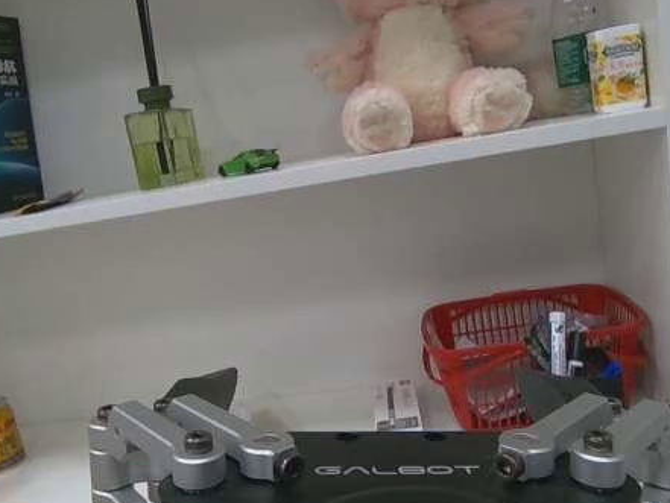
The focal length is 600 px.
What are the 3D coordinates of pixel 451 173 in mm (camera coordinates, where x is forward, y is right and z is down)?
(794, 156, -103)

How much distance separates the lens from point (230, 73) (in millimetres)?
804

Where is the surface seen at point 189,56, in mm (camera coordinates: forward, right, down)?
(806, -196, -263)

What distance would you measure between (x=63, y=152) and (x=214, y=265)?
0.270 metres

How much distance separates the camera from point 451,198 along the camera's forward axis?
80.1cm

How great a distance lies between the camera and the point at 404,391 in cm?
79.2

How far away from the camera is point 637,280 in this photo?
677 millimetres

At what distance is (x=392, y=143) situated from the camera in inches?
23.18

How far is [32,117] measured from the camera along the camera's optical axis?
2.788 ft

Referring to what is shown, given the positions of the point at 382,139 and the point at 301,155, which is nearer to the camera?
the point at 382,139

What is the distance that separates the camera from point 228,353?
2.934ft

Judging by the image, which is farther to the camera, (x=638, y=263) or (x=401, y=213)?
(x=401, y=213)

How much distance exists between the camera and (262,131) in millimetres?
816

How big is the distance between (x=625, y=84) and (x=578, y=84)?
0.084 m

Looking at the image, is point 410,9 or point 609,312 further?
point 609,312

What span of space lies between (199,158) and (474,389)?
17.10 inches

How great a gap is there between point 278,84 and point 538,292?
0.449 metres
